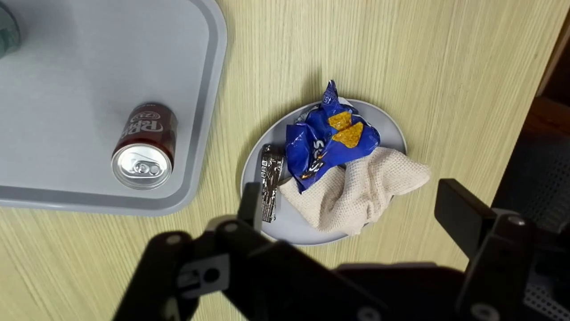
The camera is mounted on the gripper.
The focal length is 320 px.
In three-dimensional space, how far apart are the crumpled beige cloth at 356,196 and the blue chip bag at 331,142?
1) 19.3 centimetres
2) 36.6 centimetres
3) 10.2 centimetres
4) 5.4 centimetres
3
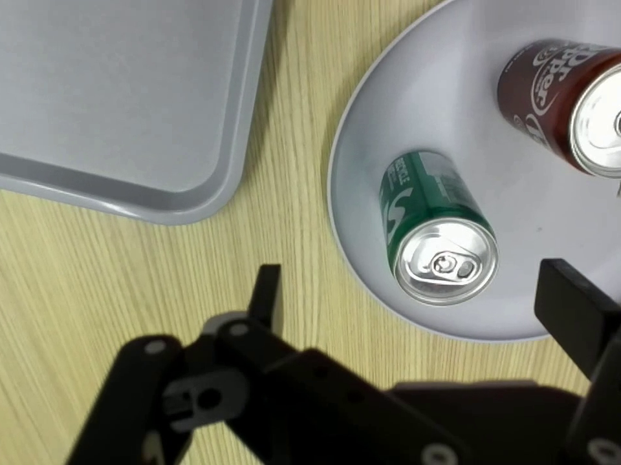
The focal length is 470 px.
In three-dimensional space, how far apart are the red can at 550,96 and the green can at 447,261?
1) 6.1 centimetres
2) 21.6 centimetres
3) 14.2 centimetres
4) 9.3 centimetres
4
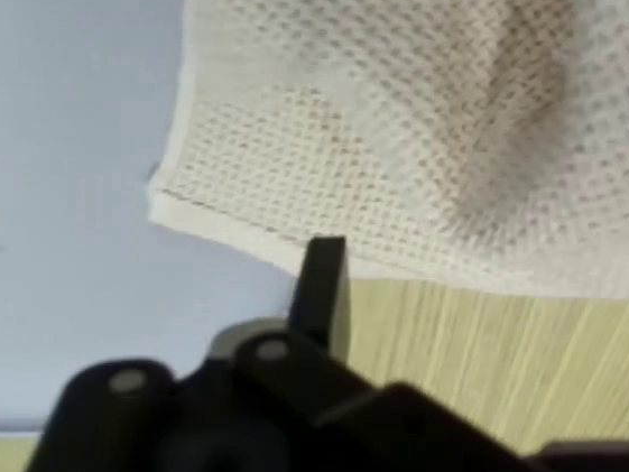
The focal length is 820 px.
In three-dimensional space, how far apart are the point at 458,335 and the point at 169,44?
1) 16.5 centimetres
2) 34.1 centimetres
1
